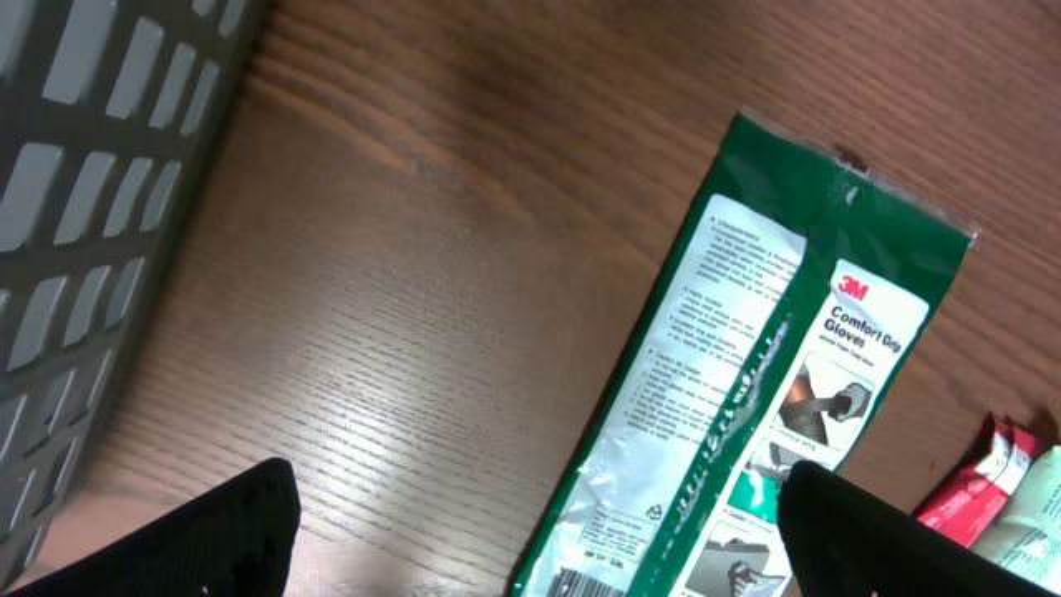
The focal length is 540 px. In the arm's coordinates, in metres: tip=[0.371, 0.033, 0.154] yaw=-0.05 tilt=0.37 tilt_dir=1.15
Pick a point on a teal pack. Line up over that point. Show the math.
Teal pack: pixel (808, 272)
Going straight down, the gripper lands at: (485, 334)
Offset right in the picture: about 0.152 m
Offset up in the picture: about 0.031 m
Picture right, in the arm's axes = (cos(yaw), sin(yaw)) = (cos(-0.05), sin(-0.05)) = (0.999, -0.050)
Picture up, in the arm's axes = (-sin(yaw), cos(yaw)) = (0.050, 0.999)
Move = offset right * picture right + offset up * picture up = 0.152 * (0.999, -0.050) + 0.031 * (0.050, 0.999) = (0.153, 0.023) m
New position = tip + move = (0.371, 0.033) + (0.153, 0.023) = (0.524, 0.056) m
Distance to move = sqrt(0.153^2 + 0.023^2) = 0.155 m
Lined up before the move (within 0.02 m)? 0.155 >= 0.02, so no
